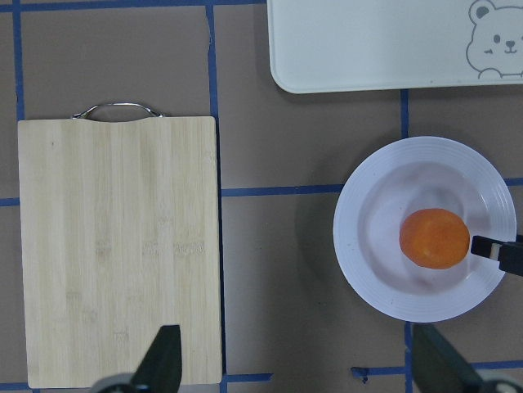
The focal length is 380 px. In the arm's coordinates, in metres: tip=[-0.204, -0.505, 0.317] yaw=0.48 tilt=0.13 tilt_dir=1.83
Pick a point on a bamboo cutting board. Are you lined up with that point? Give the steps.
Bamboo cutting board: pixel (118, 196)
Spot straight below the gripper: (268, 246)
Gap right in the picture ~ -0.185 m
Gap up in the picture ~ 0.067 m
Picture right, in the arm's axes = (cos(yaw), sin(yaw)) = (cos(0.48), sin(0.48)) = (0.887, 0.462)
Picture up, in the arm's axes = (-sin(yaw), cos(yaw)) = (-0.462, 0.887)
Move = gap right * picture right + gap up * picture up = -0.185 * (0.887, 0.462) + 0.067 * (-0.462, 0.887) = (-0.195, -0.026) m
Goal = tip + move = (-0.204, -0.505) + (-0.195, -0.026) = (-0.399, -0.531) m
Length of the move = sqrt((-0.195)**2 + (-0.026)**2) = 0.197 m
Lined up (within 0.02 m)? 0.197 >= 0.02, so no
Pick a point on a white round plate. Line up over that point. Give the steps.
White round plate: pixel (422, 172)
Spot straight below the gripper: (268, 246)
Gap right in the picture ~ 0.189 m
Gap up in the picture ~ 0.089 m
Picture right, in the arm's axes = (cos(yaw), sin(yaw)) = (cos(0.48), sin(0.48)) = (0.887, 0.462)
Picture up, in the arm's axes = (-sin(yaw), cos(yaw)) = (-0.462, 0.887)
Move = gap right * picture right + gap up * picture up = 0.189 * (0.887, 0.462) + 0.089 * (-0.462, 0.887) = (0.127, 0.166) m
Goal = tip + move = (-0.204, -0.505) + (0.127, 0.166) = (-0.077, -0.339) m
Length of the move = sqrt(0.127**2 + 0.166**2) = 0.209 m
Lined up before the move (within 0.02 m)? 0.209 >= 0.02, so no
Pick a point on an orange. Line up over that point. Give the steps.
Orange: pixel (435, 237)
Spot straight below the gripper: (268, 246)
Gap right in the picture ~ 0.180 m
Gap up in the picture ~ 0.013 m
Picture right, in the arm's axes = (cos(yaw), sin(yaw)) = (cos(0.48), sin(0.48)) = (0.887, 0.462)
Picture up, in the arm's axes = (-sin(yaw), cos(yaw)) = (-0.462, 0.887)
Move = gap right * picture right + gap up * picture up = 0.180 * (0.887, 0.462) + 0.013 * (-0.462, 0.887) = (0.154, 0.095) m
Goal = tip + move = (-0.204, -0.505) + (0.154, 0.095) = (-0.050, -0.410) m
Length of the move = sqrt(0.154**2 + 0.095**2) = 0.181 m
Lined up before the move (within 0.02 m)? 0.181 >= 0.02, so no
